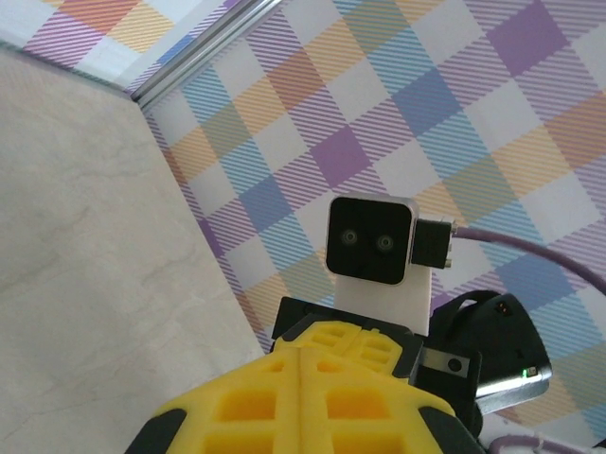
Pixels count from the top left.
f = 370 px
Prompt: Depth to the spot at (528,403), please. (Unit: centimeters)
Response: 63.6 cm.

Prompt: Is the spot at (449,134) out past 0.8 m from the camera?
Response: No.

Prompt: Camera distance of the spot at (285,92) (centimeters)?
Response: 72.8 cm.

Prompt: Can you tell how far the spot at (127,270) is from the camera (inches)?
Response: 20.0 in.

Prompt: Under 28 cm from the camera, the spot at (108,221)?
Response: No.

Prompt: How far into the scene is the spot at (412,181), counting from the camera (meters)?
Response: 0.668 m.

